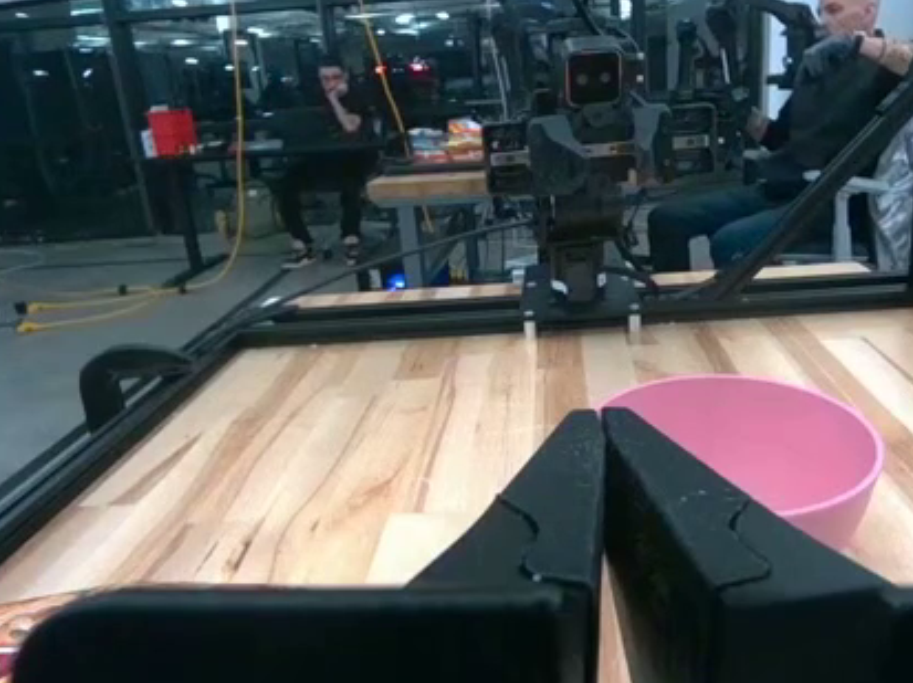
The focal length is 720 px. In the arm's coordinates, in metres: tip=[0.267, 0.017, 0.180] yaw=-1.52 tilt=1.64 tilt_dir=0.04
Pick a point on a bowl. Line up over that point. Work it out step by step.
Bowl: pixel (748, 443)
Going straight down, the gripper lands: below the image
Error right in the image ≈ 0.098 m
Error up in the image ≈ 0.282 m
Image right, in the arm's axes = (cos(yaw), sin(yaw)) = (cos(-1.52), sin(-1.52)) = (0.051, -0.999)
Image up, in the arm's axes = (-sin(yaw), cos(yaw)) = (0.999, 0.051)
Move = error right * image right + error up * image up = 0.098 * (0.051, -0.999) + 0.282 * (0.999, 0.051) = (0.287, -0.084) m
Target = tip + move = (0.267, 0.017) + (0.287, -0.084) = (0.554, -0.067) m
Length of the move = sqrt(0.287^2 + (-0.084)^2) = 0.299 m
Lined up already (within 0.02 m)? 0.299 >= 0.02, so no
